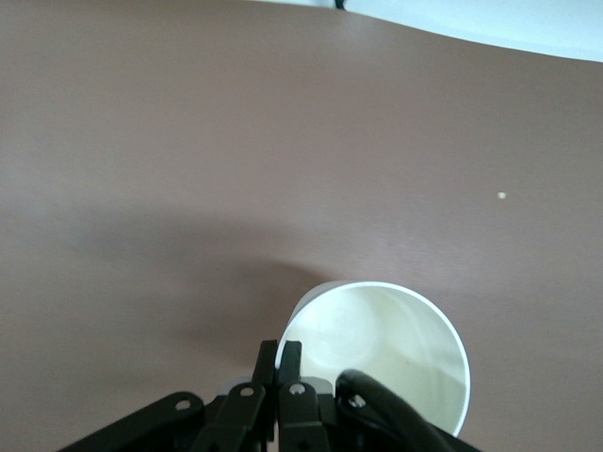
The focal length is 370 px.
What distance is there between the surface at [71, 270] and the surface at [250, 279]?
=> around 5.1 inches
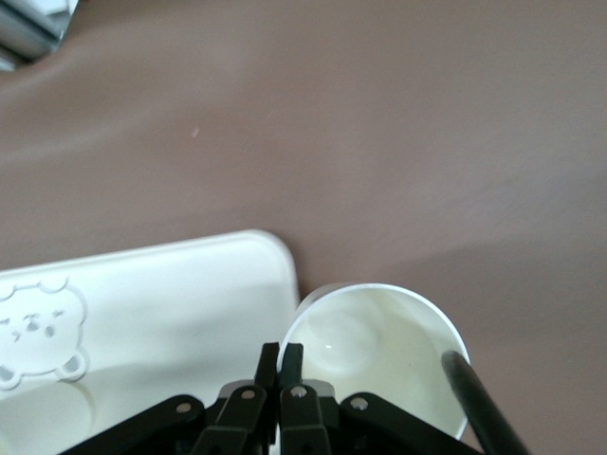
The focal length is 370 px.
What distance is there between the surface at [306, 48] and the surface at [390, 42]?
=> around 2.6 inches
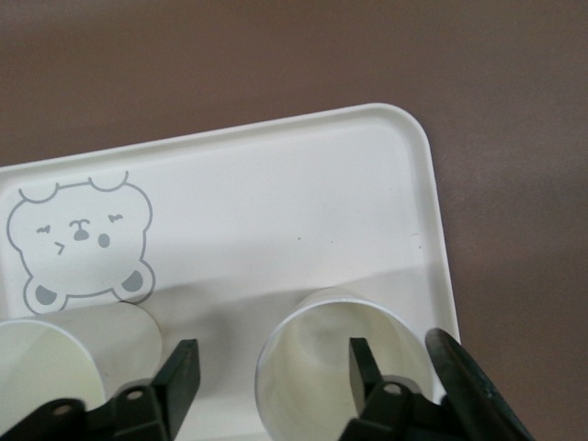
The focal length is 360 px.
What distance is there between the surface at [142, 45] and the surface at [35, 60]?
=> around 3.0 inches
